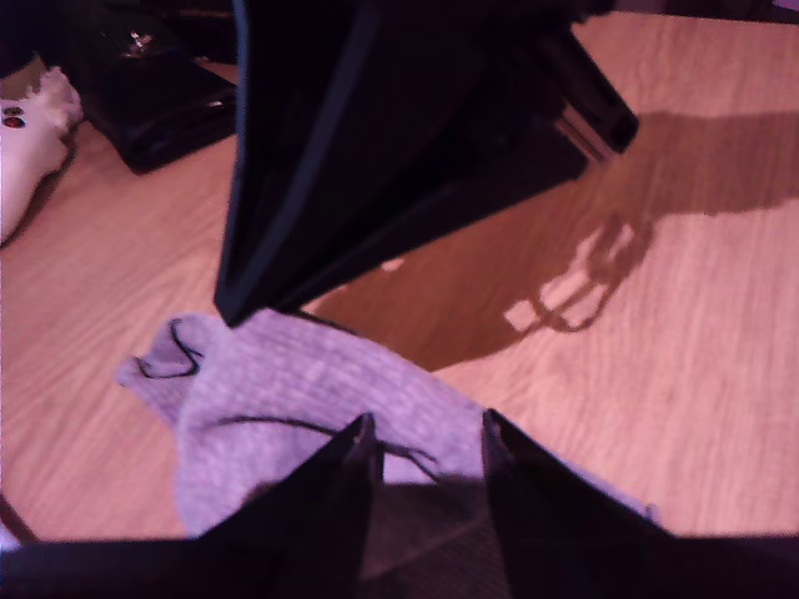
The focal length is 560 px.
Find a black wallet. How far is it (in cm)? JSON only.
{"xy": [162, 106], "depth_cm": 36.9}
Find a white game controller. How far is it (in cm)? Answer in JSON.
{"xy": [34, 121], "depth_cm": 35.6}
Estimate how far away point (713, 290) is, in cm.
24.8
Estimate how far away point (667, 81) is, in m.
0.362
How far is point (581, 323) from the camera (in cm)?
24.4
